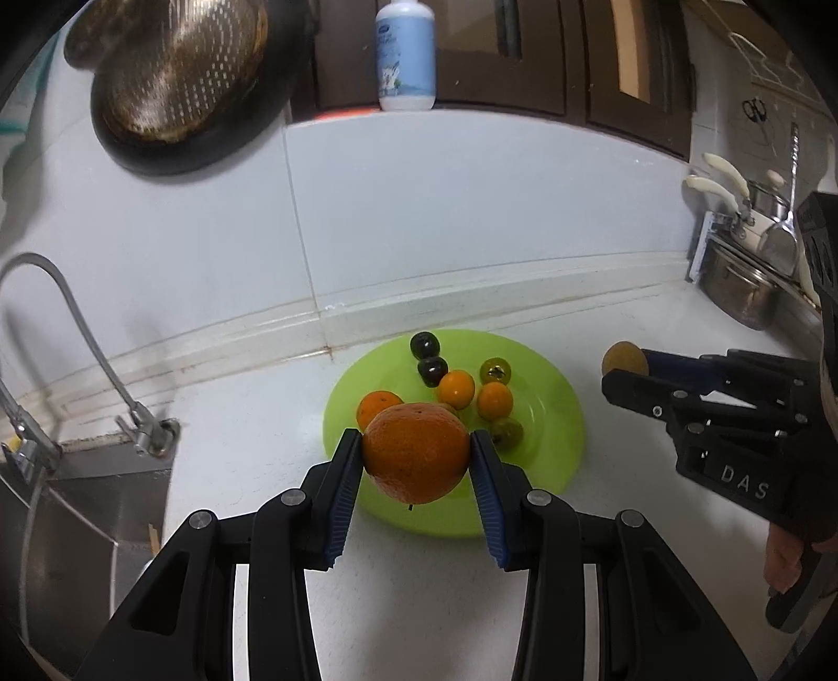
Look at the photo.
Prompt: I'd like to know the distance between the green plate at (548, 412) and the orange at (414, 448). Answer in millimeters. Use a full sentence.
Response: A string stretched from the green plate at (548, 412) to the orange at (414, 448) would measure 196 millimeters.

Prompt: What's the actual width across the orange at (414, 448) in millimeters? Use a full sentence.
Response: For the orange at (414, 448), the width is 36 millimeters.

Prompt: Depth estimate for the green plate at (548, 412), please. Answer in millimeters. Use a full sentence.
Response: From where the picture was taken, the green plate at (548, 412) is about 256 millimeters away.

